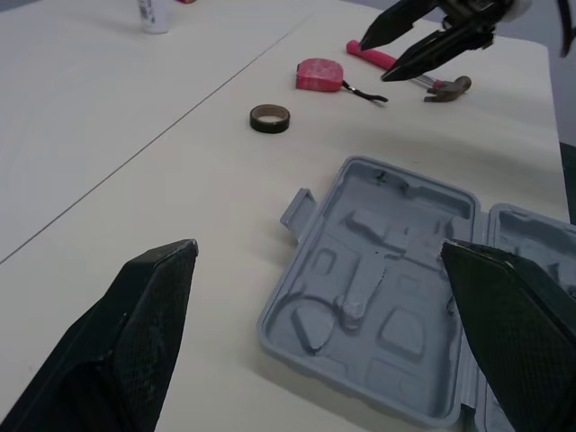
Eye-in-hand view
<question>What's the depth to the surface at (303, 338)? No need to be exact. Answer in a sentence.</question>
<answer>The surface at (303, 338) has a depth from the camera of 9 inches.</answer>
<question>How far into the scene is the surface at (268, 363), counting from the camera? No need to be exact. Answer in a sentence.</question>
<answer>The surface at (268, 363) has a depth from the camera of 8 inches.</answer>
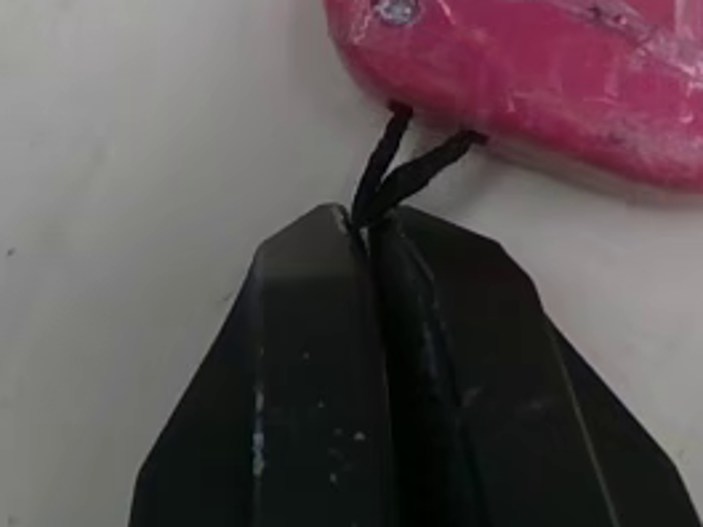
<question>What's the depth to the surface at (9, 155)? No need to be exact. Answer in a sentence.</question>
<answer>The surface at (9, 155) has a depth from the camera of 4 inches.</answer>
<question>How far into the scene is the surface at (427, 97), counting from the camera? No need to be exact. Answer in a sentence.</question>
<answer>The surface at (427, 97) has a depth from the camera of 4 inches.</answer>
